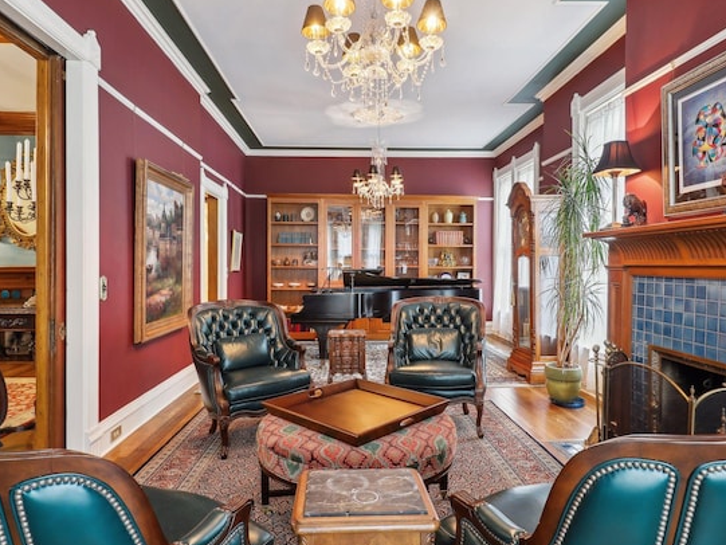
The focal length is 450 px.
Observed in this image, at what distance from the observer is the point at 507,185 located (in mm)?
7436

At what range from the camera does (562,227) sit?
3962mm

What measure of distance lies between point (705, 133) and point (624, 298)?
1.13 metres

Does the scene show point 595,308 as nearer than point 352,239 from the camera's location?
Yes

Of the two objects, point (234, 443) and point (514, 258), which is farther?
point (514, 258)

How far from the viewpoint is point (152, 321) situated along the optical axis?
369cm

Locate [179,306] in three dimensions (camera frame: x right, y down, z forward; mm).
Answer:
(-1721, 321, 4249)

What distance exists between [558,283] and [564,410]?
1.15 meters

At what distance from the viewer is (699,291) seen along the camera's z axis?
2443 millimetres

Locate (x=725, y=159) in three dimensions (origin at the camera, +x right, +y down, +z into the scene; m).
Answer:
(1.85, -0.58, 2.31)

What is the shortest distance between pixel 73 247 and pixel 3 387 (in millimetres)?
1139

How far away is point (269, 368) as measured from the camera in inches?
135

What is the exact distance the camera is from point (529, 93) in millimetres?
5291

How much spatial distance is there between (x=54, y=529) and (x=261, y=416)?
2403 millimetres

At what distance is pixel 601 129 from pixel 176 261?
414cm

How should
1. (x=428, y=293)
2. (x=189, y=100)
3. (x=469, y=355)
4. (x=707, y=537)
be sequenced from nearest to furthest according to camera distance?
(x=707, y=537), (x=469, y=355), (x=189, y=100), (x=428, y=293)

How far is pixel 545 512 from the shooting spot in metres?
0.99

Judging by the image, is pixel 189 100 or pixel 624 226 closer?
pixel 624 226

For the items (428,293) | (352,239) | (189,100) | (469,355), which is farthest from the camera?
(352,239)

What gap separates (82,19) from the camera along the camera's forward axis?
269 centimetres

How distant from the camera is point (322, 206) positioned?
7570 mm

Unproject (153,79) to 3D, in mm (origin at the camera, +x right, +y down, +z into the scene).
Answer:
(-1737, -1597, 3764)

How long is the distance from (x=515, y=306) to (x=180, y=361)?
3.70 meters
